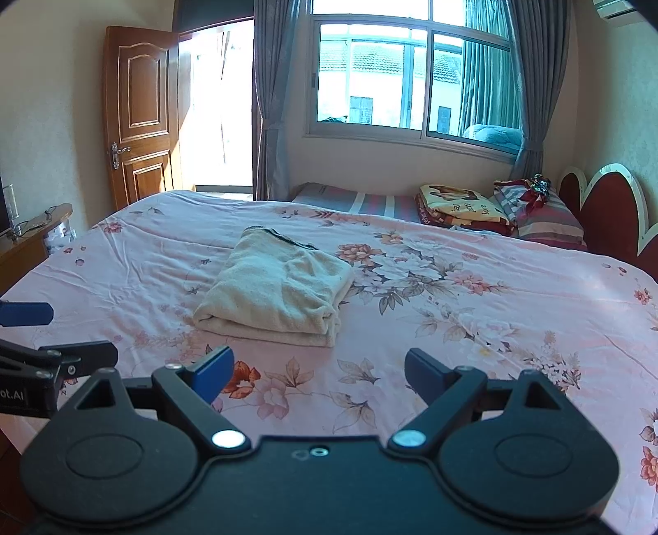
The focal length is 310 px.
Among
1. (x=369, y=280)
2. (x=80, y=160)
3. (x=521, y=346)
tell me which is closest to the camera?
(x=521, y=346)

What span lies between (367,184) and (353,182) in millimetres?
109

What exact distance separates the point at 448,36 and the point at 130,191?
2.74 m

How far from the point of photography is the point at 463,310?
0.49 metres

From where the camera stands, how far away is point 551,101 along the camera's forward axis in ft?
4.86

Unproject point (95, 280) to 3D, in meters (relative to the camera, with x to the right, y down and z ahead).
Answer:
(-0.481, 0.001, 0.518)

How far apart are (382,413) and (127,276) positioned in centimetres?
54.9

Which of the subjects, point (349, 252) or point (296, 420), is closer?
point (296, 420)

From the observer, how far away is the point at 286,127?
7.073ft

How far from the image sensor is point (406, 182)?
2.16 m

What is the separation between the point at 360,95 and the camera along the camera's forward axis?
81.59 inches

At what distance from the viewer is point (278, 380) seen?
0.36m

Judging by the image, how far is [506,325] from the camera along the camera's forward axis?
0.46 m

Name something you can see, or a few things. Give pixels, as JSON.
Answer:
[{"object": "red headboard", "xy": [608, 205]}]

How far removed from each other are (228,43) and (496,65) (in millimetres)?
2830

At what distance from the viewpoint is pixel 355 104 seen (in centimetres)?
211.7

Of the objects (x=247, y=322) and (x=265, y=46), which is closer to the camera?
(x=247, y=322)

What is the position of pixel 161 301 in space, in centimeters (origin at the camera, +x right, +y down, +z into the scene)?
(-28.5, 3.8, 48.8)
